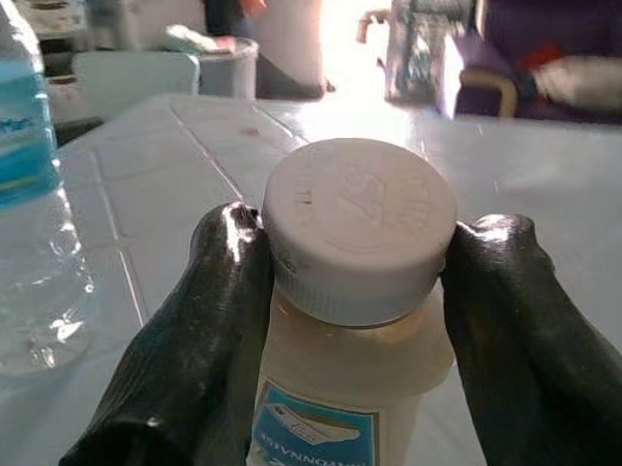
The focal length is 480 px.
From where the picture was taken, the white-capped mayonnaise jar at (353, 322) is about 9.2 cm away.
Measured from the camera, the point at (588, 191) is 44.3 cm away.
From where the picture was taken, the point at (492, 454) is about 7.7 cm away.
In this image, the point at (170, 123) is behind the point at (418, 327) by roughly 47.5 cm.
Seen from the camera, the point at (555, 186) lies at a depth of 45.1 cm.
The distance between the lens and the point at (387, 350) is 10.5 cm.
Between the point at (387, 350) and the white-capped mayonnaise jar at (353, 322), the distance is 1.7 cm.
